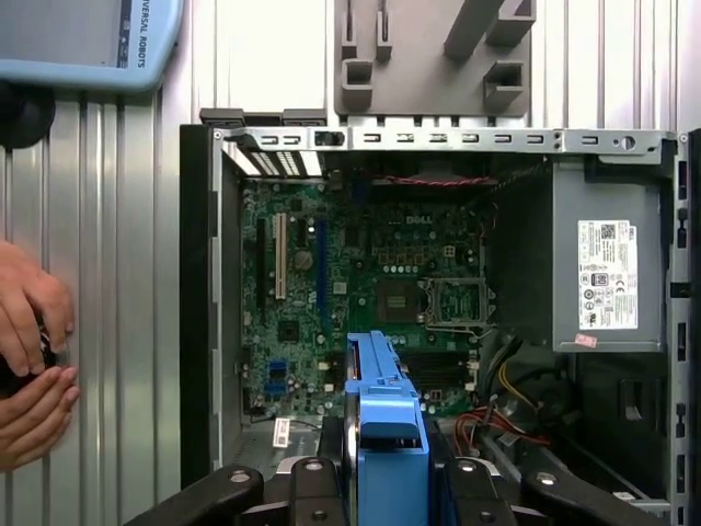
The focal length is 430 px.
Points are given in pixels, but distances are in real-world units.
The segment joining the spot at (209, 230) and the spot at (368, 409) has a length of 19.7 cm.
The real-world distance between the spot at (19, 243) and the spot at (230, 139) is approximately 31.6 cm.
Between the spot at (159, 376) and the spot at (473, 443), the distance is 33.4 cm.
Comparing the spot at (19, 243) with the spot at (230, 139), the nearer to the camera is the spot at (230, 139).
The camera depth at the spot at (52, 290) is 43.5 cm.
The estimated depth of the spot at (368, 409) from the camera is 13.4 cm.
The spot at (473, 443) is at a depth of 43.0 cm.
